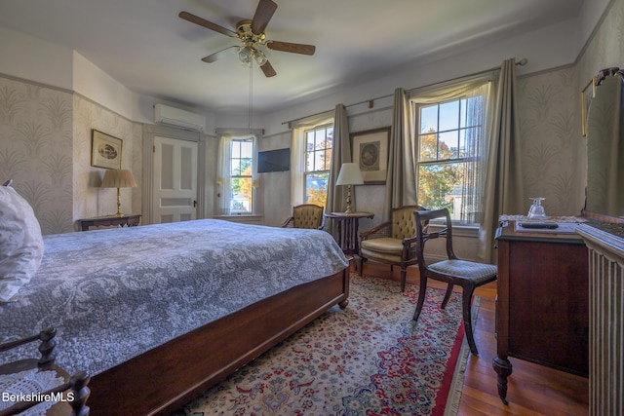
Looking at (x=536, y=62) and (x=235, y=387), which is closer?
(x=235, y=387)

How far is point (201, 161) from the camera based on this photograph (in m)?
5.03

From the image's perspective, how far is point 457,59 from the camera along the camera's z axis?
10.3ft

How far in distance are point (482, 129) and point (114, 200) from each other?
5.09 meters

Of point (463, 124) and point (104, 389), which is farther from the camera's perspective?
point (463, 124)

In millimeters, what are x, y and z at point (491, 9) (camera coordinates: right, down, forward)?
(1646, -1820, 2379)

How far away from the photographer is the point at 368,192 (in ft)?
12.9

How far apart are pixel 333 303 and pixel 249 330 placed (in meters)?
0.87

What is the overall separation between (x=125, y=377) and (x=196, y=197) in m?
4.43

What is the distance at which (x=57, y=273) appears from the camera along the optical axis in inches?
37.2

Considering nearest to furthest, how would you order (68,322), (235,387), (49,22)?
(68,322) < (235,387) < (49,22)

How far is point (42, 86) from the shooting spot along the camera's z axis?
113 inches

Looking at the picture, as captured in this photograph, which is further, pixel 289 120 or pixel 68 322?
pixel 289 120

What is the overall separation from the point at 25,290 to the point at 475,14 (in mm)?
3578

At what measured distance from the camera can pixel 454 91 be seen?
10.3ft

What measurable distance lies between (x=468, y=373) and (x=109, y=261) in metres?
1.91

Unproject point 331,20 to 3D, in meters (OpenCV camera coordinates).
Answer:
(0.18, -1.82, 2.53)

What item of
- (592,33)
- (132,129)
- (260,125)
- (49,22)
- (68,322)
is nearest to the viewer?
(68,322)

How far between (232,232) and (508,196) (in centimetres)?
280

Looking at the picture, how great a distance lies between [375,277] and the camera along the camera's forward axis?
317 cm

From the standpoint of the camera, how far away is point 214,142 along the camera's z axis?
17.0ft

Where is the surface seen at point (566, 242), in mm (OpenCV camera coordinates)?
(1101, 147, 1123)

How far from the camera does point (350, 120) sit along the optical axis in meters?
4.07
